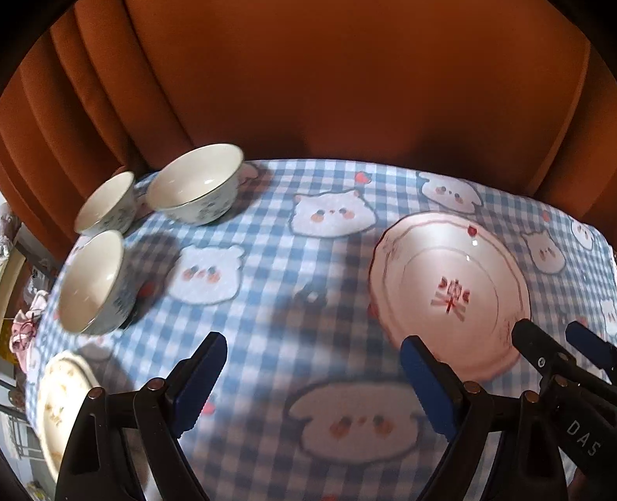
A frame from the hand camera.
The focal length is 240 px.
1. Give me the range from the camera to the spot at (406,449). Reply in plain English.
Around 13.3 centimeters.
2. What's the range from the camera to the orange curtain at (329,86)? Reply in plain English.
Looks like 25.4 centimeters.
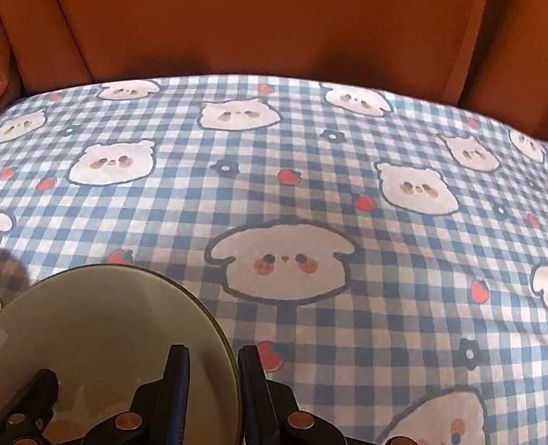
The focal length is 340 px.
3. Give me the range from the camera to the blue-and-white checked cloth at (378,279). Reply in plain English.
Around 27.2 centimeters.
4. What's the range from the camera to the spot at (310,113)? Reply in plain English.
Looks like 43.7 centimeters.
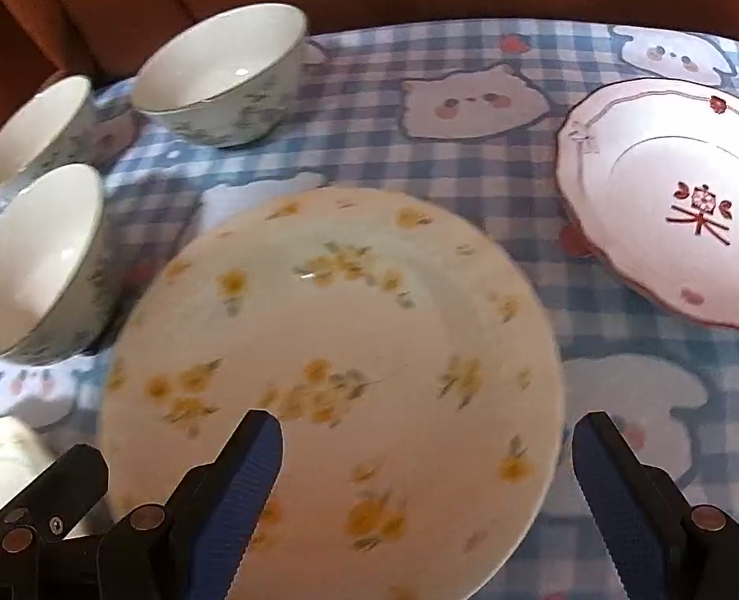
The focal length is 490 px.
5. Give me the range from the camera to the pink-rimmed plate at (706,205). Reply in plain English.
Around 22.4 centimeters.
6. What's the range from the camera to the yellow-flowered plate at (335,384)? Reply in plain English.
Looks like 22.1 centimeters.
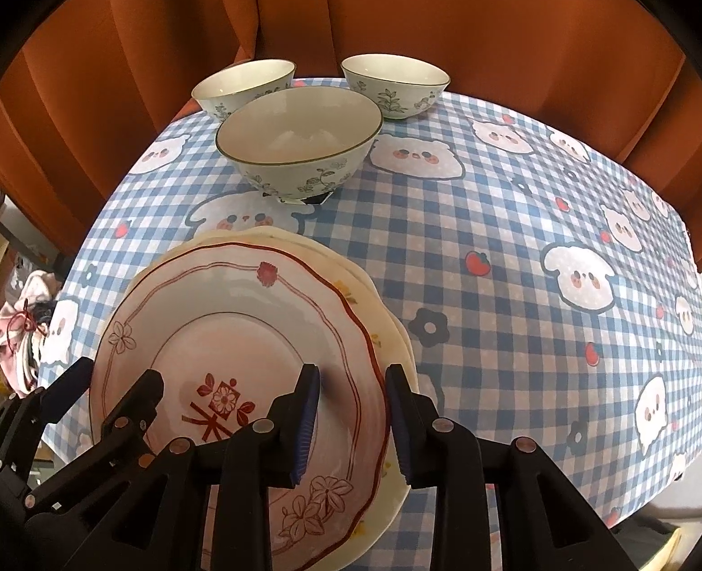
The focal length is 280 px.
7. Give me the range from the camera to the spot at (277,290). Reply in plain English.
Around 14.0 centimeters.
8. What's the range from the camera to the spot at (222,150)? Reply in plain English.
Looks like 16.4 centimeters.
